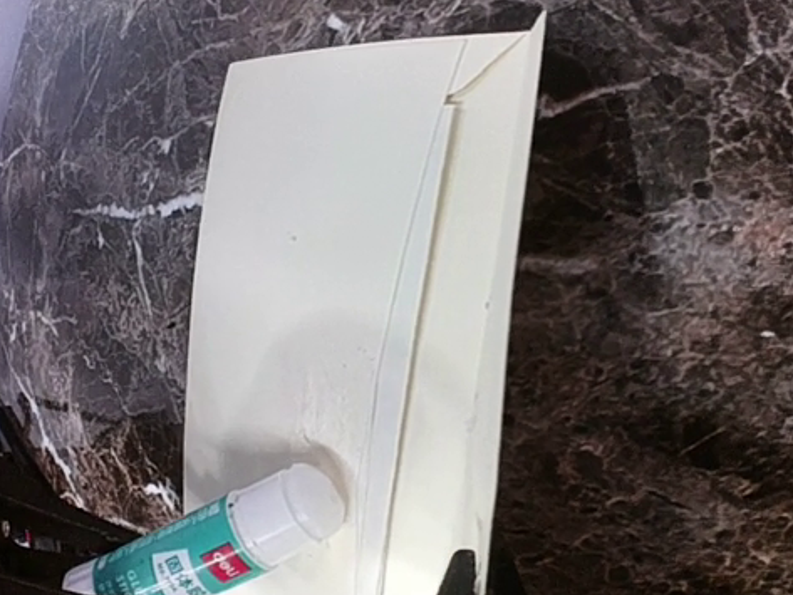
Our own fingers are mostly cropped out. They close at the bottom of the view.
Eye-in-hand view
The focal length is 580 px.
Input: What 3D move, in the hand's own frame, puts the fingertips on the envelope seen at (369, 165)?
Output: 1.1 inches left / 2.1 inches up / 2.8 inches forward.
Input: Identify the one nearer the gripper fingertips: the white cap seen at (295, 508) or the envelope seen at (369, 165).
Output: The white cap.
